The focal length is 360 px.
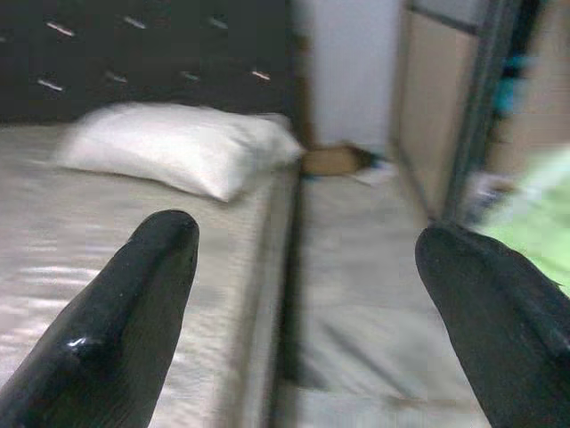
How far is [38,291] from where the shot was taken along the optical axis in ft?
2.210

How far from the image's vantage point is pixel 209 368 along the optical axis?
1.700ft

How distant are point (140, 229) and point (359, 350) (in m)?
1.012

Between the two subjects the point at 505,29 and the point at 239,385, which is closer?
the point at 239,385

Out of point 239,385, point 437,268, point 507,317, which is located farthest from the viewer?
point 239,385

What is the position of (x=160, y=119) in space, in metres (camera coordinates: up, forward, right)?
(0.251, 0.980, -0.344)

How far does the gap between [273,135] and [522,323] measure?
3.242 feet

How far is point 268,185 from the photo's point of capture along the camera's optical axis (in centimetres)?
96.0

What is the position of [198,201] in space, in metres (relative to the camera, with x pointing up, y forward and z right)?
(0.027, 0.915, -0.226)

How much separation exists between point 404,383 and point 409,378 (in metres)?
0.020

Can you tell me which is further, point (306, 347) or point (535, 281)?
point (306, 347)

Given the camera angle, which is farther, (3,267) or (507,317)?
(3,267)

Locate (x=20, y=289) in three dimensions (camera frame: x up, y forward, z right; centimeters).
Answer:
(-14.7, 68.3, -50.5)

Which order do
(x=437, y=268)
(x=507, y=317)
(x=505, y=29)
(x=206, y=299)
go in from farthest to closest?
1. (x=505, y=29)
2. (x=206, y=299)
3. (x=437, y=268)
4. (x=507, y=317)

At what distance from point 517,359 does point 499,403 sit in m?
0.013

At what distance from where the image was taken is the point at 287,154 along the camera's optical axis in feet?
3.557

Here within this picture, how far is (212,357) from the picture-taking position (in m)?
0.535

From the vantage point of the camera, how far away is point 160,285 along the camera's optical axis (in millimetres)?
74

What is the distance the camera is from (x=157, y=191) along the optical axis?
3.199ft

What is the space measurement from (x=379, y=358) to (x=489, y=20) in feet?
2.985

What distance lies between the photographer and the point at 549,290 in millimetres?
67

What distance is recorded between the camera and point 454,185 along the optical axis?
1.107 meters

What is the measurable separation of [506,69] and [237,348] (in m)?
0.929
